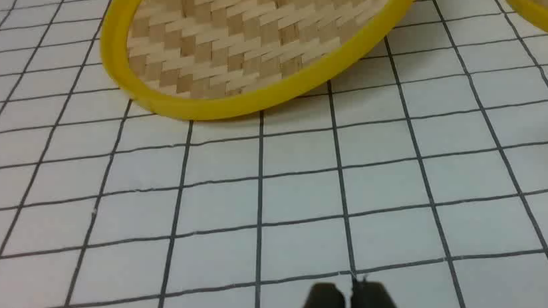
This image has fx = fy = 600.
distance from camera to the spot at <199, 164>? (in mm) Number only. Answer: 364
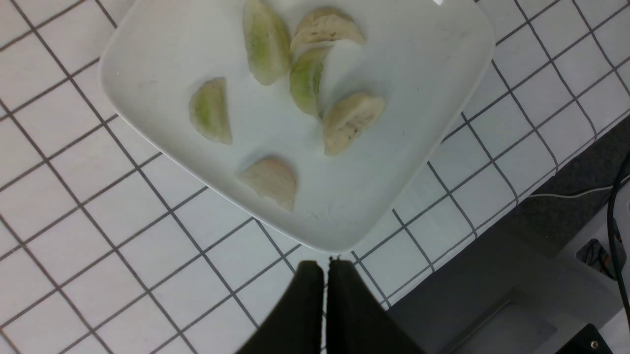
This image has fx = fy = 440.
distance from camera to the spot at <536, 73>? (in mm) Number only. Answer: 378
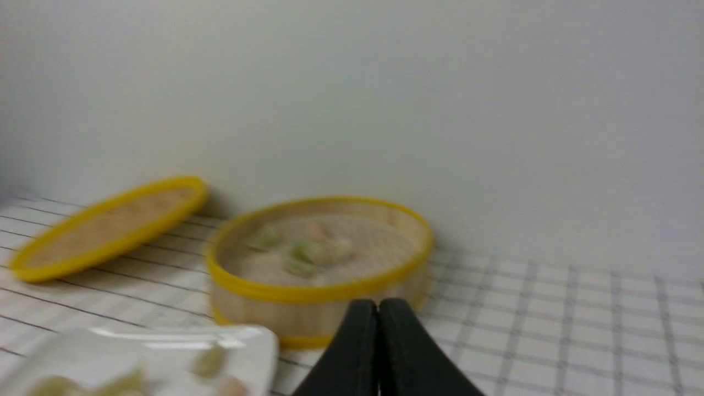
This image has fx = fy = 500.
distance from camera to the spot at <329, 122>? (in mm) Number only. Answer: 628
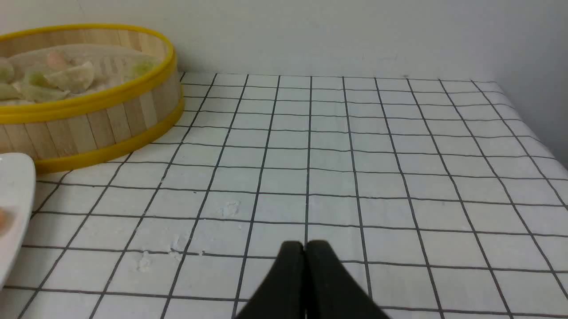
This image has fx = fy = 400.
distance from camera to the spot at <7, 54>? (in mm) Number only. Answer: 505
